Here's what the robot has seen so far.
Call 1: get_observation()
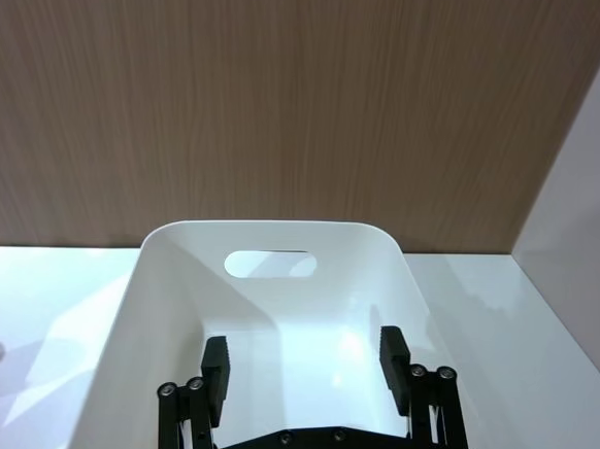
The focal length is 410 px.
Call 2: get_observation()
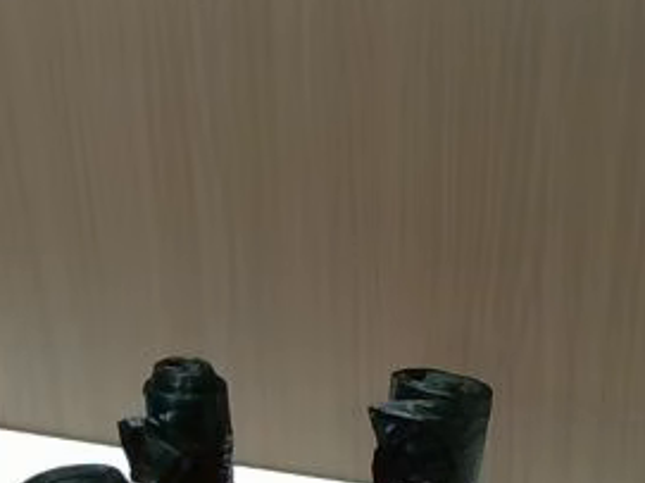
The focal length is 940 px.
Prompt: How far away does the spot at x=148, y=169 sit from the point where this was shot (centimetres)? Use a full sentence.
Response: From where the picture was taken, the spot at x=148, y=169 is about 64.9 centimeters away.

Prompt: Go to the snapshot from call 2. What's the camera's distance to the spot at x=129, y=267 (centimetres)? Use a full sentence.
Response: The z-distance from the camera to the spot at x=129, y=267 is 67.2 centimeters.

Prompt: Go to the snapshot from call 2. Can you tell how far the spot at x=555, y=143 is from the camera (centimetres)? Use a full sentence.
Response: Relative to the camera, the spot at x=555, y=143 sits at a depth of 55.4 centimeters.

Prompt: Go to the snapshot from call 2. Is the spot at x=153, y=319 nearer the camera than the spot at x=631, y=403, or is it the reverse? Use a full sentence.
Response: Weighing the spot at x=153, y=319 against the spot at x=631, y=403 for camera distance, the nearer is the spot at x=631, y=403.

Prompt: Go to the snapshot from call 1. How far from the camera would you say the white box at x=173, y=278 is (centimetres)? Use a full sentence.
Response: From the look of it, the white box at x=173, y=278 is 33.1 centimeters from the camera.

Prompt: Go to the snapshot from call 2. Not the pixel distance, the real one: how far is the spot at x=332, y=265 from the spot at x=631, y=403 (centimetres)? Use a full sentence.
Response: A string stretched from the spot at x=332, y=265 to the spot at x=631, y=403 would measure 21.1 centimeters.

